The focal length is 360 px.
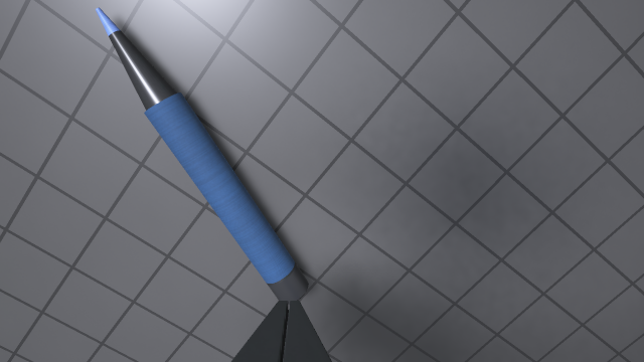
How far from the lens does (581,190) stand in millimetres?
159

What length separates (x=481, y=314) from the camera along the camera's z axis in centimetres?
17.9

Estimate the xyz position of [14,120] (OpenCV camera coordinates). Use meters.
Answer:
(-0.121, -0.024, 0.142)

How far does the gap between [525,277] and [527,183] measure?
0.048 metres

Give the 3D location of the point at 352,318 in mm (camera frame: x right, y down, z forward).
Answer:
(15, 68, 178)

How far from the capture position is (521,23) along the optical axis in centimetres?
13.6

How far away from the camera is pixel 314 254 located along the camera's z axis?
166 millimetres

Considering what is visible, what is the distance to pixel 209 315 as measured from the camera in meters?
0.175

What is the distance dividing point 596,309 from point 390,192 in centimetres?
12.5

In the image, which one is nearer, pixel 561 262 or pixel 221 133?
pixel 221 133

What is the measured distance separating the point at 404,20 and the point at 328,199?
7.7 centimetres

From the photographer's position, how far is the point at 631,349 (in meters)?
0.190

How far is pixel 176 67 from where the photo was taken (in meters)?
0.138

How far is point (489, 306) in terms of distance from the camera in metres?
0.178

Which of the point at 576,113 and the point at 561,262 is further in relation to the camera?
the point at 561,262

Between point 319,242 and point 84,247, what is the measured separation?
0.345 feet
